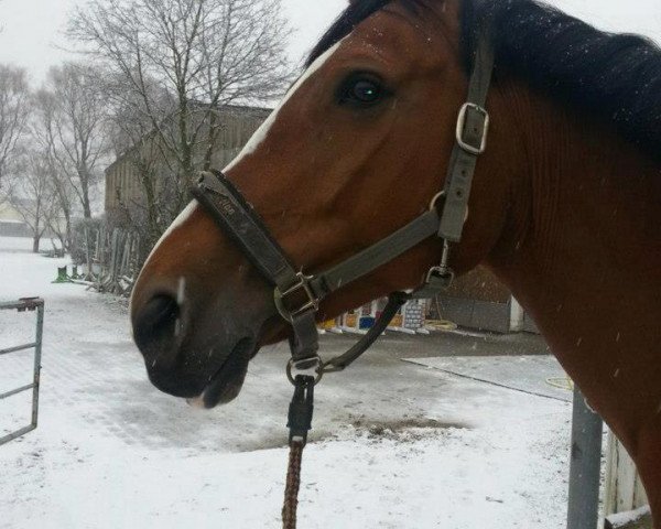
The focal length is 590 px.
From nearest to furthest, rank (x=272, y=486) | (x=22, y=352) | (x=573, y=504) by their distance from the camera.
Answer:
(x=573, y=504)
(x=272, y=486)
(x=22, y=352)

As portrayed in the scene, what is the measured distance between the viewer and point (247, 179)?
146cm

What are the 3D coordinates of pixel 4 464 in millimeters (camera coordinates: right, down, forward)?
(-2812, 1727, 5066)

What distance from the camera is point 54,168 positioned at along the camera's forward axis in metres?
40.6

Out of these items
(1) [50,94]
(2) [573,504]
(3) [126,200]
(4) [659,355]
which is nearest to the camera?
(4) [659,355]

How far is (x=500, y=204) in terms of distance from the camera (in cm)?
144

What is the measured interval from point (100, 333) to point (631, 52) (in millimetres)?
12923

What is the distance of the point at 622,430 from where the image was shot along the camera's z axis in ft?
4.61

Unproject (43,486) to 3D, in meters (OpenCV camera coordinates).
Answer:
(-2.28, 1.76, 4.66)

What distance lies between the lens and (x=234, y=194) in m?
1.42

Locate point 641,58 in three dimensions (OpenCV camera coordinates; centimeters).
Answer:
(71, -47, 135)

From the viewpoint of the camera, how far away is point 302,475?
5016mm

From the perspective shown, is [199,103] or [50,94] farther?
[50,94]

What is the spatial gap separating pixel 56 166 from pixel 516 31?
44.8 meters

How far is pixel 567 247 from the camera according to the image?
4.72 feet

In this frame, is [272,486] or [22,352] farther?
[22,352]

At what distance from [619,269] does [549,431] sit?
234 inches

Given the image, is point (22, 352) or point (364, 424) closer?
point (364, 424)

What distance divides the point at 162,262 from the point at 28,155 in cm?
4528

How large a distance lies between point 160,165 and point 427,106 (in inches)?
767

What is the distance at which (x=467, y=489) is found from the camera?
485 cm

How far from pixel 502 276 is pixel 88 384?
7.77 meters

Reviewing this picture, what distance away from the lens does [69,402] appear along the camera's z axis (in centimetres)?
709
